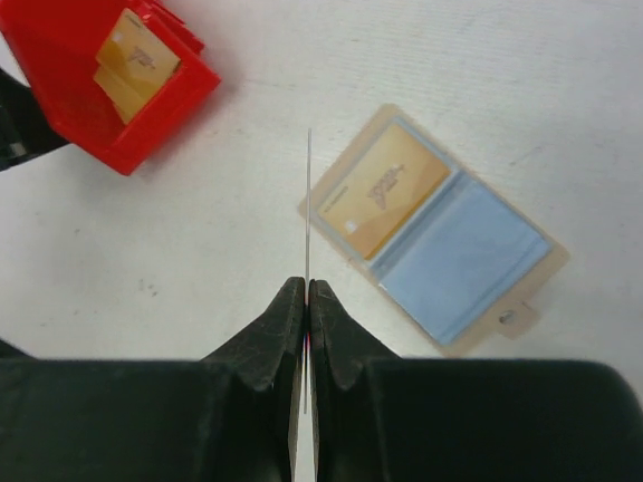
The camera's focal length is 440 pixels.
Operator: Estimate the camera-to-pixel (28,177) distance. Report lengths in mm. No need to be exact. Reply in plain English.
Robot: The depth is 456 mm.
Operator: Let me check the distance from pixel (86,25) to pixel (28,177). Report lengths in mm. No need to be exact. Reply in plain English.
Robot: Approximately 174 mm.
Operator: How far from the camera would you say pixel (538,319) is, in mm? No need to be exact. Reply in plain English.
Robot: The camera is 280 mm from pixel (538,319).
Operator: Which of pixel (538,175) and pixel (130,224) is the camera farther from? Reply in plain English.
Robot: I'd go with pixel (130,224).
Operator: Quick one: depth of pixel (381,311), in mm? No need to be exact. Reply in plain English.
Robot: About 317 mm.
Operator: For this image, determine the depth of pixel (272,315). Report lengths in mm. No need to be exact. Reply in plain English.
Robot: 106 mm.
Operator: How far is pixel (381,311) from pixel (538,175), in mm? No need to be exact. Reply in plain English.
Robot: They're about 138 mm apart.
